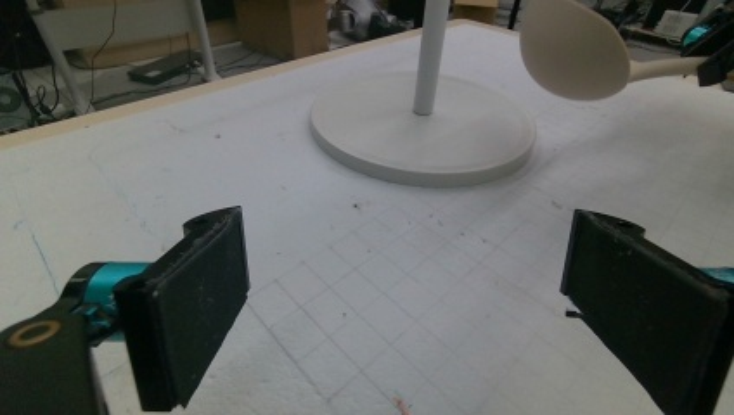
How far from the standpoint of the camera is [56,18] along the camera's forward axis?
1.418 meters

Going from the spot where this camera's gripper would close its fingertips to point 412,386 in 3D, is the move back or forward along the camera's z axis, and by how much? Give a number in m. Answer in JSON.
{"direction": "forward", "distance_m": 0.057}

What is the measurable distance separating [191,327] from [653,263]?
8.5 cm

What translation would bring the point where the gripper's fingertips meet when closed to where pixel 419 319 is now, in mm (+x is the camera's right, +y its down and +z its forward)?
(18, 51, 85)

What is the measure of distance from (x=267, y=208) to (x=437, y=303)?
13.2cm

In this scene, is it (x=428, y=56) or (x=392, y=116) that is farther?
(x=392, y=116)

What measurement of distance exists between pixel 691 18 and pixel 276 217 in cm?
368.3

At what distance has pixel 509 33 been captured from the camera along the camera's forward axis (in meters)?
0.621

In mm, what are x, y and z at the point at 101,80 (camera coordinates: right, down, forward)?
(-1373, -657, 1923)

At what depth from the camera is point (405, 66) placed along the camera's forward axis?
19.14 inches

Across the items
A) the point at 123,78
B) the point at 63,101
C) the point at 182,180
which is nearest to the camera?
the point at 182,180

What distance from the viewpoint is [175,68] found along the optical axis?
199.4 centimetres

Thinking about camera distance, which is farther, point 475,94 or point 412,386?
point 475,94

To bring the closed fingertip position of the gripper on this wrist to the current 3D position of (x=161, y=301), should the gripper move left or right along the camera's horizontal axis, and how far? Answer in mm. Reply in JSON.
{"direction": "left", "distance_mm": 43}

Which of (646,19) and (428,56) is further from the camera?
(646,19)

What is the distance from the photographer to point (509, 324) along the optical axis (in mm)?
197

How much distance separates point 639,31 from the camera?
2.895 meters

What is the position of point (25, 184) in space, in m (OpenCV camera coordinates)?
(-0.250, -0.017, 0.273)

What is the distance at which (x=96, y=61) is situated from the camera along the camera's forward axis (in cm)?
202.1

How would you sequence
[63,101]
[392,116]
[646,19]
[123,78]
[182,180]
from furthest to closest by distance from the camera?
[646,19] → [123,78] → [63,101] → [392,116] → [182,180]

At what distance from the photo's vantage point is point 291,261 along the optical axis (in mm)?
225

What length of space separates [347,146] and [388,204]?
0.224 ft

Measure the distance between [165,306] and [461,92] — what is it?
38.8 centimetres

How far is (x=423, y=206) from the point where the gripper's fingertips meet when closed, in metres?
0.158

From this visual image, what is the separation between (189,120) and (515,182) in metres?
0.298

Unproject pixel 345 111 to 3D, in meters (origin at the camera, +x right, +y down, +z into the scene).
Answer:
(-0.021, -0.090, 0.353)

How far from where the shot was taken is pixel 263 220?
25.3cm
